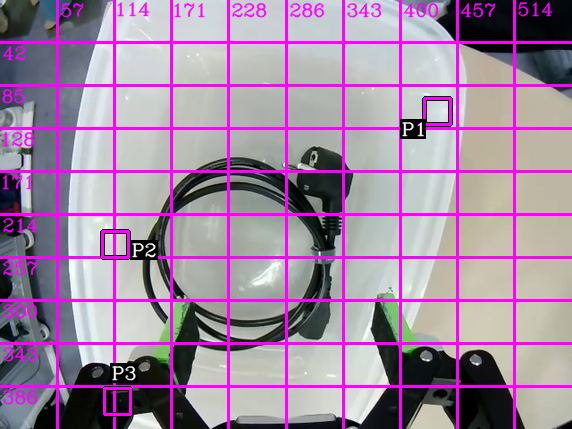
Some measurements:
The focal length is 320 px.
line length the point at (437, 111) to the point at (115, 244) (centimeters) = 22.5
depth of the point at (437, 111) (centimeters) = 16.6
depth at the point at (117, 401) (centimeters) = 8.7
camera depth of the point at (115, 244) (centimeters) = 20.6
